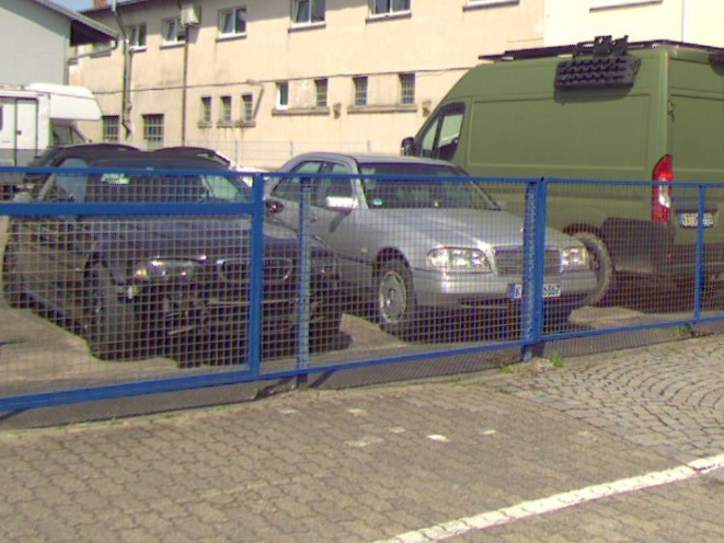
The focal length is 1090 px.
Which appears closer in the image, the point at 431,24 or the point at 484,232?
the point at 484,232

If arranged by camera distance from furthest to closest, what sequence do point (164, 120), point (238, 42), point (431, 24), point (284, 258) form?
point (164, 120), point (238, 42), point (431, 24), point (284, 258)

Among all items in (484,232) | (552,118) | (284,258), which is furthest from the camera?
(552,118)

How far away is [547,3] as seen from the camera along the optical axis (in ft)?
85.2

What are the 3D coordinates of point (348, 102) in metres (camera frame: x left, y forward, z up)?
(0.37, 32.50, 4.91)

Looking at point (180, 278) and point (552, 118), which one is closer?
point (180, 278)

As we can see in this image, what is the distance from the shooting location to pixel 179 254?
19.3ft

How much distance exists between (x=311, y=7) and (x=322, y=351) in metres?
34.5

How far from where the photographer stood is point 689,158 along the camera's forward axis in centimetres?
1012

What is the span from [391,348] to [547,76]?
4450 mm

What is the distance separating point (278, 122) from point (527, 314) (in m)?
28.6

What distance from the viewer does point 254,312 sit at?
749cm

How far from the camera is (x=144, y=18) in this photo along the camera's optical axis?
43.0 metres

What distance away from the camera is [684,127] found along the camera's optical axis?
10.1 m

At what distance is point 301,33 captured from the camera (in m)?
34.4

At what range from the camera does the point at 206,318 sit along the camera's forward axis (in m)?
7.12

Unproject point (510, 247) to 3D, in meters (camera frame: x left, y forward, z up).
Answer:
(-1.18, 8.52, 0.18)

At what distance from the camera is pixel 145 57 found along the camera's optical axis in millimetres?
42997

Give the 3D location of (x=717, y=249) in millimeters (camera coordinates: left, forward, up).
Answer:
(-2983, 8963, 184)

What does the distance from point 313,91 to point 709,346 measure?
26.5 m

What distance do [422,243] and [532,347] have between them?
114cm

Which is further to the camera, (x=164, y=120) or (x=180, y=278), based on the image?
(x=164, y=120)

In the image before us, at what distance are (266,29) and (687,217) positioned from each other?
1131 inches
